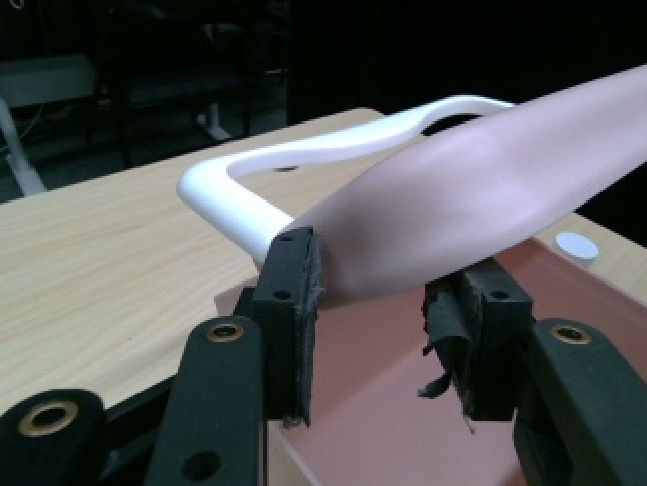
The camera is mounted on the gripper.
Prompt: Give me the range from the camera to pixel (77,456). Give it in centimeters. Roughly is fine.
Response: 5 centimeters

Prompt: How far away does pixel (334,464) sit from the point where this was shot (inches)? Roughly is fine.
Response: 11 inches

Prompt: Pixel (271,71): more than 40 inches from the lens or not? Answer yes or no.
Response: yes

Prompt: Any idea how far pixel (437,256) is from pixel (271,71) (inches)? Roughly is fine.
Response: 97 inches

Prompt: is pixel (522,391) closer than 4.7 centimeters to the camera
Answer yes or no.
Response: no

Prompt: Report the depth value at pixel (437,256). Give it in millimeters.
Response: 88 millimeters

